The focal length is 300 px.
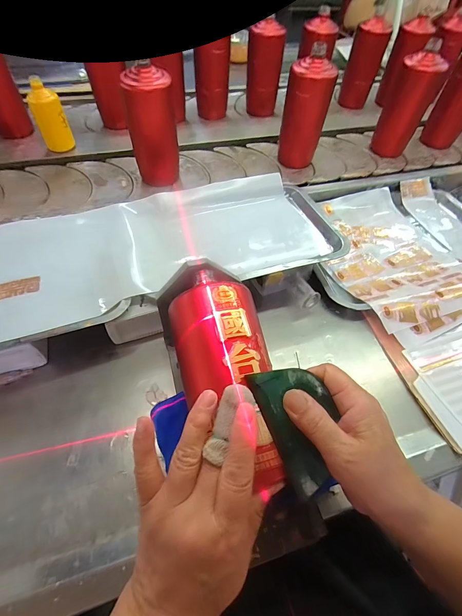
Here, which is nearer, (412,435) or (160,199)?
(412,435)

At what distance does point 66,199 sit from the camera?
54.5 centimetres

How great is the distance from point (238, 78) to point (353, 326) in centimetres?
80.7

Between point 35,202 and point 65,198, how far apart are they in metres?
0.050

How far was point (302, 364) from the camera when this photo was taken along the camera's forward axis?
0.387 metres

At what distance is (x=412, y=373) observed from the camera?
1.225 feet

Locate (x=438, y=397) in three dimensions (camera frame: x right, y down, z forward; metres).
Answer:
(0.243, 0.105, 0.351)

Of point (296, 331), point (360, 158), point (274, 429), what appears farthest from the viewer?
point (360, 158)

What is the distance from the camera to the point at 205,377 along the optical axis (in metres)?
0.254

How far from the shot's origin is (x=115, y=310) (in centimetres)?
35.7

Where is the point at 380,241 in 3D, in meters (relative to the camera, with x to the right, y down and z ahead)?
(0.262, -0.117, 0.528)

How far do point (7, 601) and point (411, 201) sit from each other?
785 mm

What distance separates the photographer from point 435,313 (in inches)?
16.51

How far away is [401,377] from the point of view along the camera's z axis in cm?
37.5

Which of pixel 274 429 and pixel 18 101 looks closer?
pixel 274 429

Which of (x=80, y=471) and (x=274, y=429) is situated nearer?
(x=274, y=429)

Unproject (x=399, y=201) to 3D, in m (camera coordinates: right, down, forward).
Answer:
(0.335, -0.212, 0.597)

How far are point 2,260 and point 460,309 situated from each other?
2.088 ft

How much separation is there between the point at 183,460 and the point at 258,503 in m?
0.065

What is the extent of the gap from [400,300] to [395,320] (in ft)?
0.122

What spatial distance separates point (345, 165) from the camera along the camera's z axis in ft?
2.109

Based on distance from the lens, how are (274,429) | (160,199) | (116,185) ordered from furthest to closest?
(116,185) → (160,199) → (274,429)

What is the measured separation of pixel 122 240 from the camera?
1.445 feet
